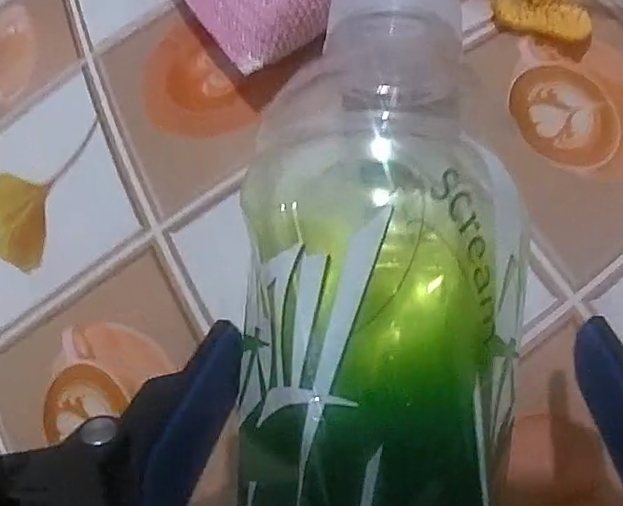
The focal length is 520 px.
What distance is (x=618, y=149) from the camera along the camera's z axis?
0.155m

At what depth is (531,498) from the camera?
5.17 inches

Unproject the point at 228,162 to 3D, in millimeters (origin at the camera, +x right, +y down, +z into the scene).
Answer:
(-30, -31, 180)

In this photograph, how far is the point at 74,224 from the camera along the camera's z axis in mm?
185

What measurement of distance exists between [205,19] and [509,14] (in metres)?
0.118

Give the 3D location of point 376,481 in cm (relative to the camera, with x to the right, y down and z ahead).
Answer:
(0.8, 3.5, 7.3)

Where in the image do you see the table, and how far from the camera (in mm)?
[71, 130], 199 mm

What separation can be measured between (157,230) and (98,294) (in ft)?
0.103

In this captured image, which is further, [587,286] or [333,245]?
[587,286]

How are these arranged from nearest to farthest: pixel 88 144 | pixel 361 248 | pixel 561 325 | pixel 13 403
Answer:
1. pixel 361 248
2. pixel 561 325
3. pixel 13 403
4. pixel 88 144

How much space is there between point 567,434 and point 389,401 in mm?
92

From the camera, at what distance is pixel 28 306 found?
178mm

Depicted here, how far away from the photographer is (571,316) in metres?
0.144

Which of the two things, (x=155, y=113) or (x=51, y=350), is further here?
(x=155, y=113)

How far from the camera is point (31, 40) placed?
0.737 feet

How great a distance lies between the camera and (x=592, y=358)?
96 millimetres

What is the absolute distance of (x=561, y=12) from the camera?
0.561 ft

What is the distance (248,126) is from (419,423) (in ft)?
0.445
